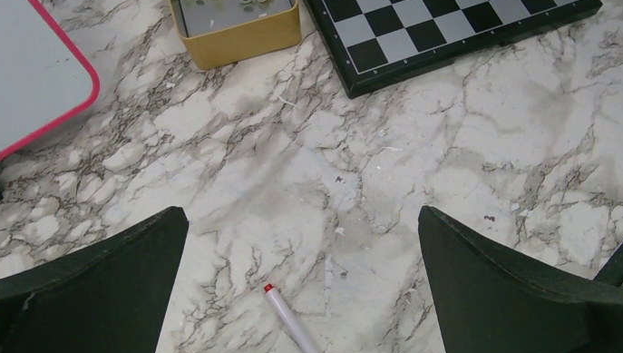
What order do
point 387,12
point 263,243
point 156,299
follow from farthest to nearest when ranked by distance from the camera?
point 387,12
point 263,243
point 156,299

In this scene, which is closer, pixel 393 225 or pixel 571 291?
pixel 571 291

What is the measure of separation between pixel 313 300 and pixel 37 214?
0.856ft

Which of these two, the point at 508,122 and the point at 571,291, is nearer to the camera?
the point at 571,291

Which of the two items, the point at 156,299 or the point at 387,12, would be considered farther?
the point at 387,12

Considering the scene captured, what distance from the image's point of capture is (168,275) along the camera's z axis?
0.133m

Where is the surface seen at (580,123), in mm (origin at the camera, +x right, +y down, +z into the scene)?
(258, -50, 366)

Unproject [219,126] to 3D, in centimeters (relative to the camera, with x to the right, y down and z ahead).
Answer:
(-8.9, -4.8, 37.9)

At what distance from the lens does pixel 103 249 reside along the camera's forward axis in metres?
0.101

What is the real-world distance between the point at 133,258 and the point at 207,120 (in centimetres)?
28.9

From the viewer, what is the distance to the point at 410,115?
0.375 meters

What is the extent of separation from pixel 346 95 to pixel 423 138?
85 mm

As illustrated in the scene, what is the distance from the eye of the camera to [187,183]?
36.2 cm

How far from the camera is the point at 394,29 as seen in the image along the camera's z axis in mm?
386

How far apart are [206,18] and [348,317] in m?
0.328

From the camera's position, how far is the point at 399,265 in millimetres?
333

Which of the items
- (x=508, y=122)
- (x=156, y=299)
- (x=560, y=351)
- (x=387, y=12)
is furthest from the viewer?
(x=387, y=12)

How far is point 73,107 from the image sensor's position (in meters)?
0.353

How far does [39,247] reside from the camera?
350 mm

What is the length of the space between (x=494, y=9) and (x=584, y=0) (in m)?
0.096

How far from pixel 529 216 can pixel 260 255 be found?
0.238 meters

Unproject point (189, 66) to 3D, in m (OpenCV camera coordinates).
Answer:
(-0.124, -0.113, 0.401)

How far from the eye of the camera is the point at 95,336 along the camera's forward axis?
9.0 centimetres
